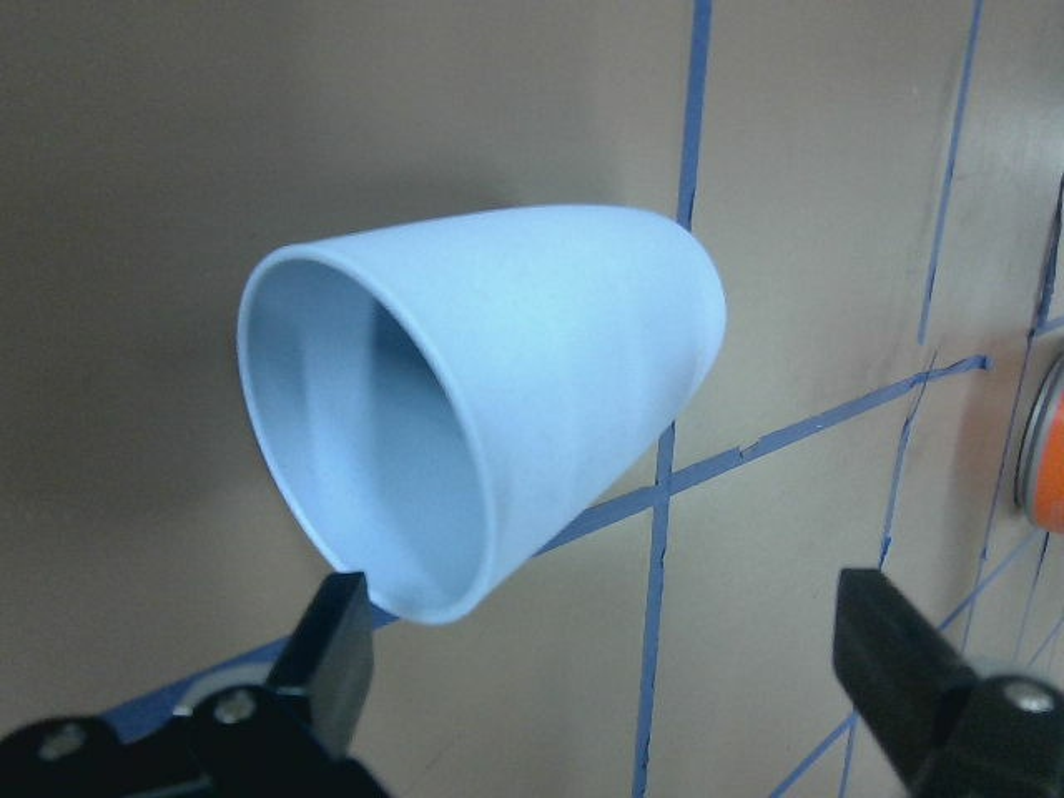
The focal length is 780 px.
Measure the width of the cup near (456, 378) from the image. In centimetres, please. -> approx. 7.6 cm
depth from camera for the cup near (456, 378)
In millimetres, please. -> approx. 131 mm
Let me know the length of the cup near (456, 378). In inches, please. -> approx. 4.3 in
